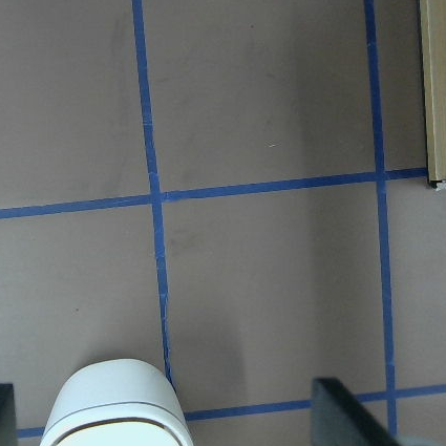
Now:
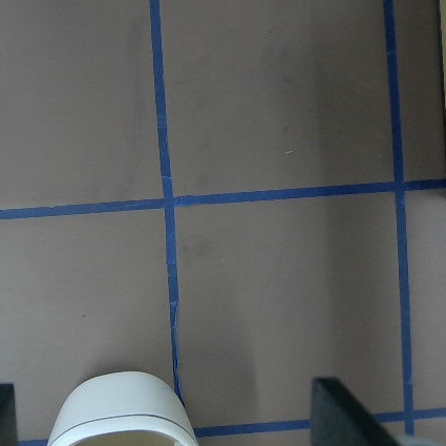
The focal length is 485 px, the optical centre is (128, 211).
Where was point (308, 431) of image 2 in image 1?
[294, 413]
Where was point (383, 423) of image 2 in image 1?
[366, 403]
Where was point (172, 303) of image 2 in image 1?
[162, 295]
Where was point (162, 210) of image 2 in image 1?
[149, 206]
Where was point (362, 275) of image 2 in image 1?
[345, 263]
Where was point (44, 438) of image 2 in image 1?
[41, 425]
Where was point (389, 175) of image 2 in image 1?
[371, 165]
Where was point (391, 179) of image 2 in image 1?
[373, 170]
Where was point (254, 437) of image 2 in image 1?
[243, 419]
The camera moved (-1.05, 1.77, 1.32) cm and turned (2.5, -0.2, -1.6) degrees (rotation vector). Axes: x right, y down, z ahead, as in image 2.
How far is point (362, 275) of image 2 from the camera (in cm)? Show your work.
Same point in image 1: (345, 263)
Lens distortion: small
Without the rotation = (345, 263) rotated by (-2.5, 0.2, 1.6) degrees = (346, 291)
Disparity in x = 346 - 362 = -16 px
Pixels from centre = 346 - 128 = 218 px
Depth = (focal length · move right - pixels from centre · move ahead) / disparity = (485 · (-1.05) - 218 · 1.32) / (-16) = (-509.25 - 287.76) / (-16) = -797.01 / (-16) = 49.8 cm
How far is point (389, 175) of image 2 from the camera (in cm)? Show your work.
Same point in image 1: (371, 165)
Lens distortion: small
Without the rotation = (371, 165) rotated by (-2.5, 0.2, 1.6) degrees = (373, 193)
Disparity in y = 193 - 175 = 18 px
Pixels from centre = 193 - 211 = -18 px
Depth = (focal length · move down - pixels from centre · move ahead) / disparity = (485 · 1.77 - (-18) · 1.32) / 18 = (858.45 - (-23.76)) / 18 = 882.21 / 18 = 49.0 cm
